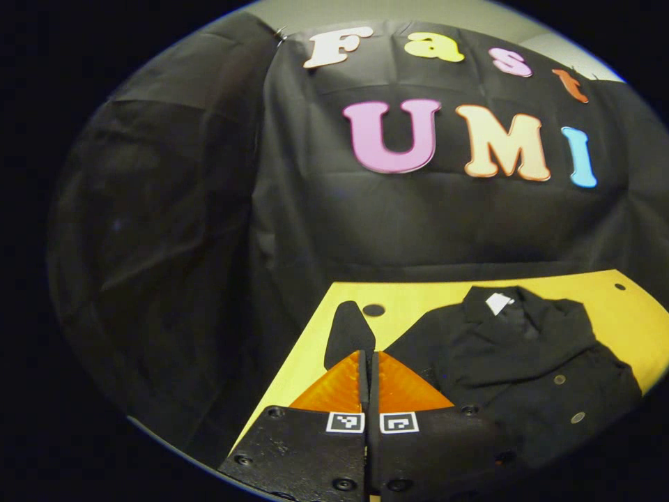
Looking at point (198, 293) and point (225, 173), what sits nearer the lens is point (198, 293).
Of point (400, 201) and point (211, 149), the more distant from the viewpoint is point (400, 201).
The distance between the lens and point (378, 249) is 71.1cm.
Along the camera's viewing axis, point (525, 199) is 48.9cm out.
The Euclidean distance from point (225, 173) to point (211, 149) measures 9.3cm.
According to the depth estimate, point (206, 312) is 43.2cm from the camera.
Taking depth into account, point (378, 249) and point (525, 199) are 54.1cm apart.
